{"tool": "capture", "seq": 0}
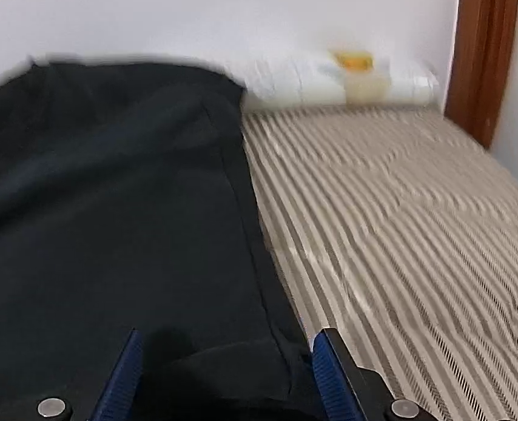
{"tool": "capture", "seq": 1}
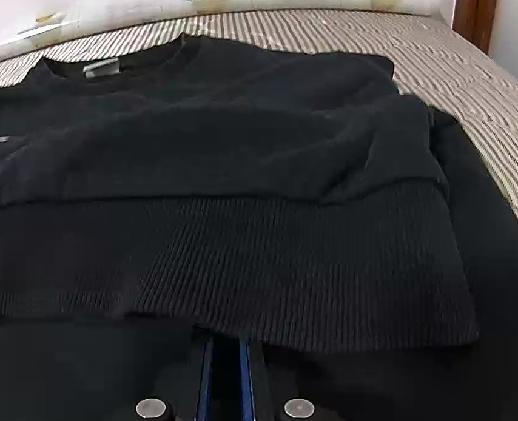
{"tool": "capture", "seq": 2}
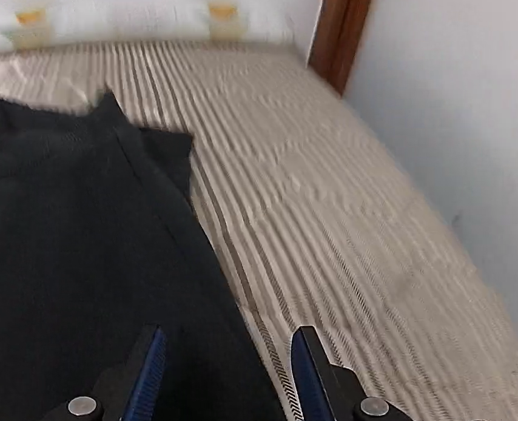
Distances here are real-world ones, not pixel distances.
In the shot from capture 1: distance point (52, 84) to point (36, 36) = 274 mm
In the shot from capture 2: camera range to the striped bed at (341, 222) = 273 mm
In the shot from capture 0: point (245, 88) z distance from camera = 336 mm
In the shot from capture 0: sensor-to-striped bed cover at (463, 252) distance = 215 mm
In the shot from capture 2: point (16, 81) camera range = 332 mm
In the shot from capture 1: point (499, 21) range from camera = 462 mm
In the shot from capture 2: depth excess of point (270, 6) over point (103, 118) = 216 mm
